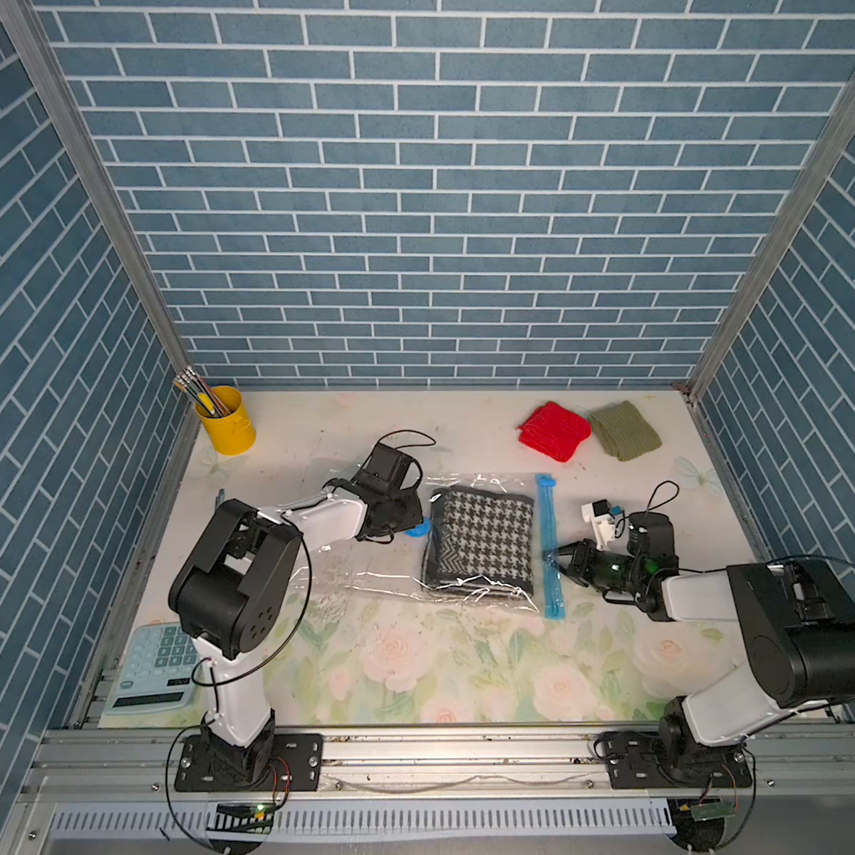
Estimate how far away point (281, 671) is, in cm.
83.3
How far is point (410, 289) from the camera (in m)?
1.058
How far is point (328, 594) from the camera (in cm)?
91.6
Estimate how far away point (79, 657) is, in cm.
84.9
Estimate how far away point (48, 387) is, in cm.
77.9
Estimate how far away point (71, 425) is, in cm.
83.0
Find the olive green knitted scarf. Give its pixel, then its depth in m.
(621, 428), 1.101 m
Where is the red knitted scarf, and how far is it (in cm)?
(555, 431), 110.1 cm
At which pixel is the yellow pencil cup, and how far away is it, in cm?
(233, 434), 105.5 cm
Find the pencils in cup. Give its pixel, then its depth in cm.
(191, 381), 101.8 cm
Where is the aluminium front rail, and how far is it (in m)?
(843, 794), 0.754 m
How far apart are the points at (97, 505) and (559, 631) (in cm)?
81.3
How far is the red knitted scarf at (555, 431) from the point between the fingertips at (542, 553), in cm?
28.5
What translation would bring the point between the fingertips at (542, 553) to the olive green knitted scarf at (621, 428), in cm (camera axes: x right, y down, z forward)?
20.4, -22.5, 17.0
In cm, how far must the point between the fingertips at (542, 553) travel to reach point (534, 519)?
7.3
